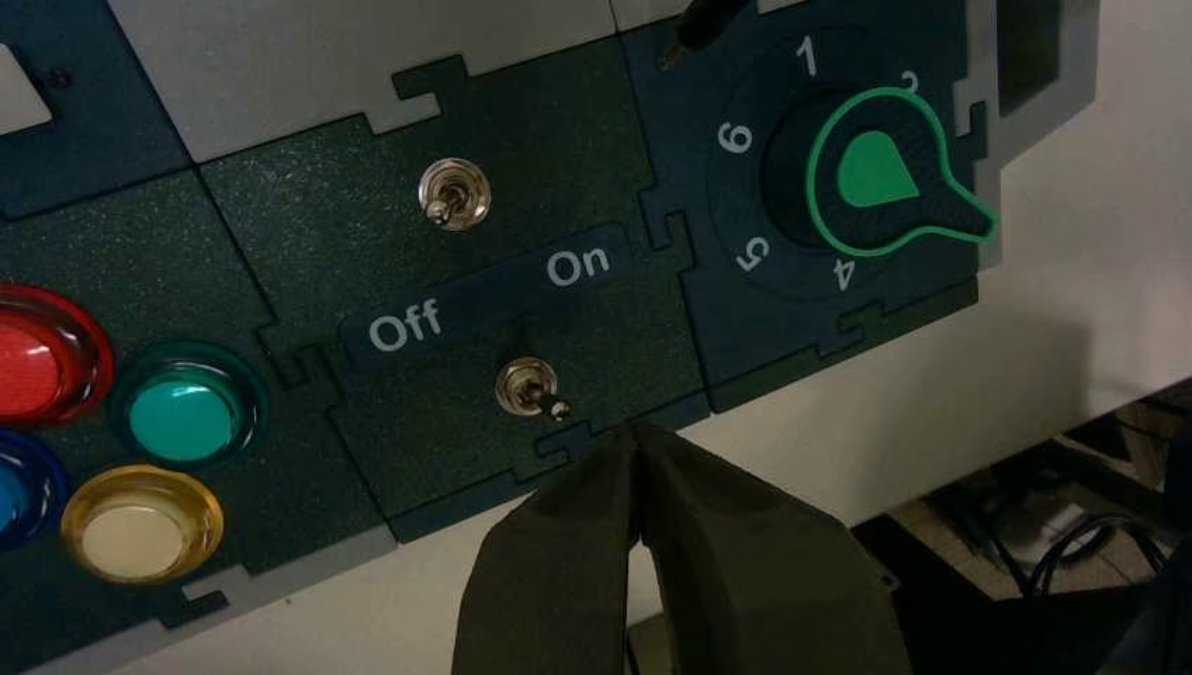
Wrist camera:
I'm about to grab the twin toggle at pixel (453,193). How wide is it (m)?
0.02 m
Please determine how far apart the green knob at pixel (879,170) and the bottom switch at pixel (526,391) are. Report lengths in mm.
106 mm
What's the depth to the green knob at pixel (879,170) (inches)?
6 in
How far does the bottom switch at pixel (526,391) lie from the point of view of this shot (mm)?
162 mm
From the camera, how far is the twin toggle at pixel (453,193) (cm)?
15 cm
